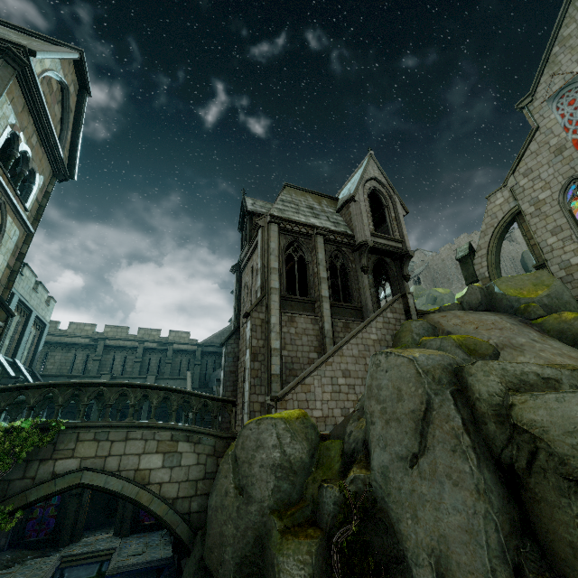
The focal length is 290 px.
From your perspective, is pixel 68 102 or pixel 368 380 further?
pixel 68 102

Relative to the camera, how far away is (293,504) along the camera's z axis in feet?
24.6

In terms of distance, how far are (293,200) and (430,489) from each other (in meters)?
20.1

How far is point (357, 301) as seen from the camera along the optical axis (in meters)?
19.2

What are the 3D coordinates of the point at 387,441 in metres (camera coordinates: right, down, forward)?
(2.34, 3.60, 6.83)

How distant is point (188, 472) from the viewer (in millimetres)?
9320

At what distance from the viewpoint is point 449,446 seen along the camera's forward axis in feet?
19.0

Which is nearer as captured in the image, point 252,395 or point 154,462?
point 154,462

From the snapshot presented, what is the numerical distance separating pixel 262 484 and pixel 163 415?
24.3 metres

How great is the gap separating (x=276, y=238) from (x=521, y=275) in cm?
1446

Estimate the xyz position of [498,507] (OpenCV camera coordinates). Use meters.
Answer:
(3.73, 3.87, 5.13)

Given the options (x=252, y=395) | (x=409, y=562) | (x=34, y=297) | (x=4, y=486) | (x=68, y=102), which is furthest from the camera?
(x=34, y=297)

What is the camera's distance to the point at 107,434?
8906 mm

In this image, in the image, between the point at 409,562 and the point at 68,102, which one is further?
the point at 68,102

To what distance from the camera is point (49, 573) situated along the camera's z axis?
1527 centimetres

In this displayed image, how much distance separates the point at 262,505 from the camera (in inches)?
292

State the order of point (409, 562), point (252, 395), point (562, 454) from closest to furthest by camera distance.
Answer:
point (562, 454), point (409, 562), point (252, 395)

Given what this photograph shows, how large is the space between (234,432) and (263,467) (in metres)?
2.67

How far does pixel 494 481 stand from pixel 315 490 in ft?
13.5

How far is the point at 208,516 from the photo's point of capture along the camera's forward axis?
8.09 metres

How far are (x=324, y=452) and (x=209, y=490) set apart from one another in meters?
4.15

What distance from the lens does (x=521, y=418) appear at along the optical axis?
509 centimetres

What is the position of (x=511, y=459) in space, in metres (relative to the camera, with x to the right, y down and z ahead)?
(4.08, 3.12, 5.30)
